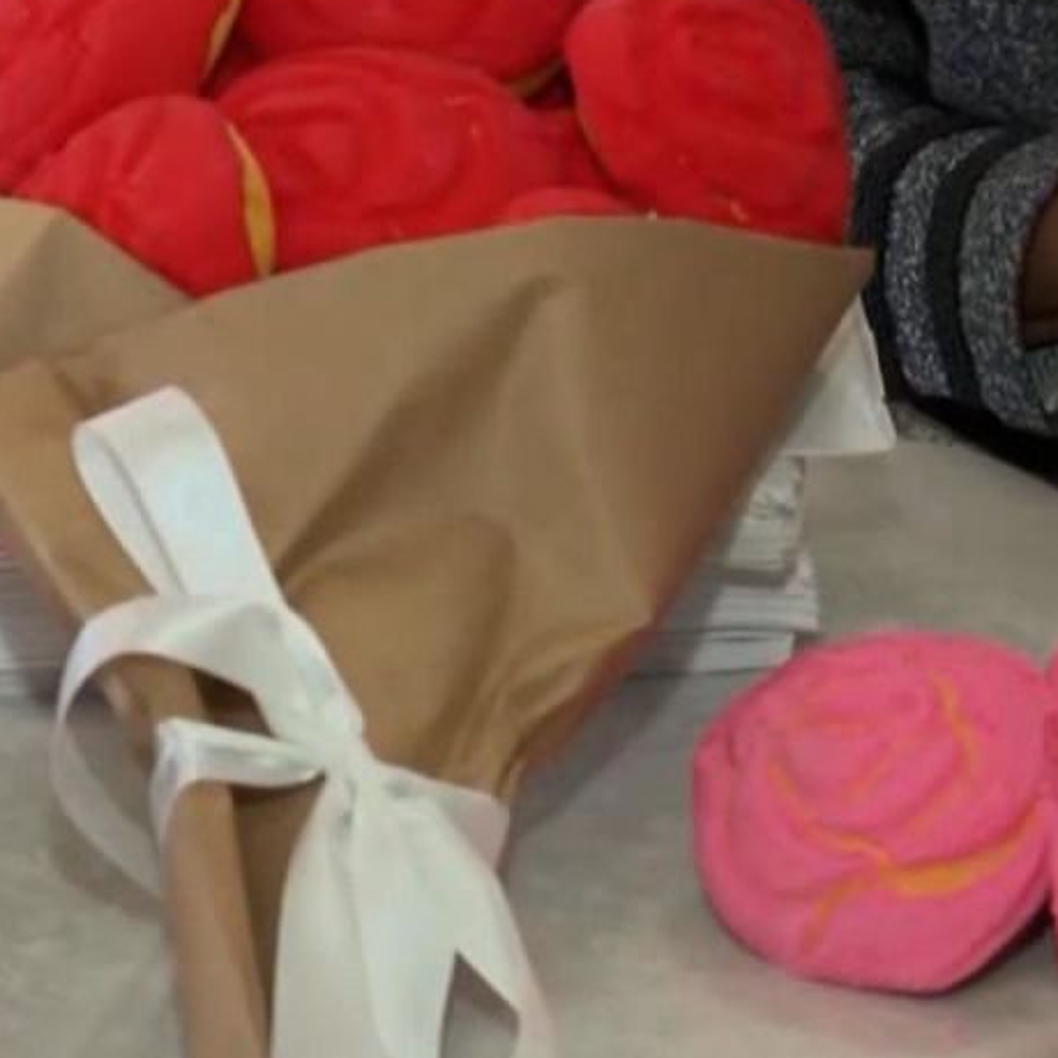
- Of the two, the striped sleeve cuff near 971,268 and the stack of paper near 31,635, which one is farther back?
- The striped sleeve cuff
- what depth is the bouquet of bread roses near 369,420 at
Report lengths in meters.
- Roughly 1.215 meters
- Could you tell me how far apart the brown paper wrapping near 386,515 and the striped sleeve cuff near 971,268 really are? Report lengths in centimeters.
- Roughly 46.0 centimeters
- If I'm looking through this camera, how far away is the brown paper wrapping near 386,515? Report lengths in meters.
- Roughly 1.221 meters
